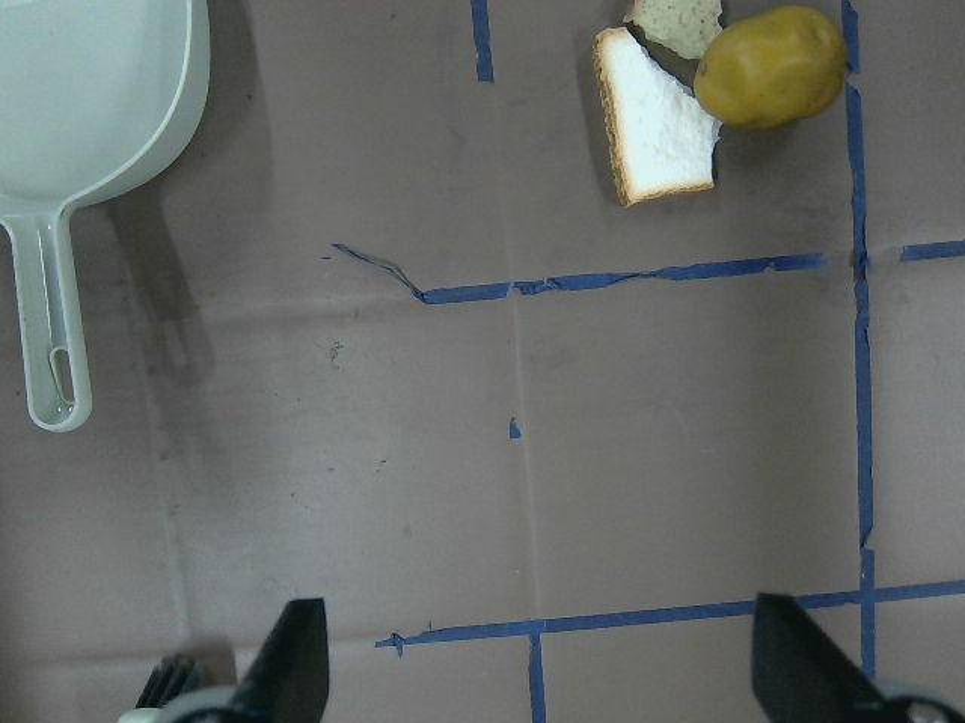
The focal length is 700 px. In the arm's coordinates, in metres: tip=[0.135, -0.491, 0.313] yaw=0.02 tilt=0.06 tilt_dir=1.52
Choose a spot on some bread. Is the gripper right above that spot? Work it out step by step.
Bread: pixel (661, 134)
Going straight down, the gripper lands at: (503, 422)
Offset right in the image ≈ 0.103 m
Offset up in the image ≈ 0.184 m
Image right, in the arm's axes = (cos(yaw), sin(yaw)) = (cos(0.02), sin(0.02)) = (1.000, 0.020)
Image up, in the arm's axes = (-sin(yaw), cos(yaw)) = (-0.020, 1.000)
Move = offset right * image right + offset up * image up = 0.103 * (1.000, 0.020) + 0.184 * (-0.020, 1.000) = (0.099, 0.186) m
Target = tip + move = (0.135, -0.491) + (0.099, 0.186) = (0.234, -0.305) m
Length of the move = sqrt(0.099^2 + 0.186^2) = 0.211 m
Lined up (within 0.02 m)? 0.211 >= 0.02, so no
